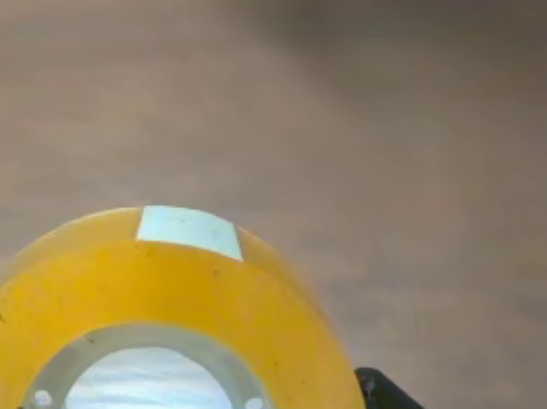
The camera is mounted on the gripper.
> Does the camera see point (373, 34) from a shorter distance than point (248, 256)?
no
> distance camera point (169, 5)
In centimetres, please.
22.8 centimeters
> Estimate how far from the lens point (213, 160) is. In centimetres, please.
22.8 centimeters
> Is it point (38, 343) or point (90, 198) that's farther from the camera?
point (90, 198)
> what depth is point (159, 287) at
In centimetres, please.
7.3 centimeters
> Point (213, 160) from point (90, 198), distance in centimetres?
4.5 centimeters
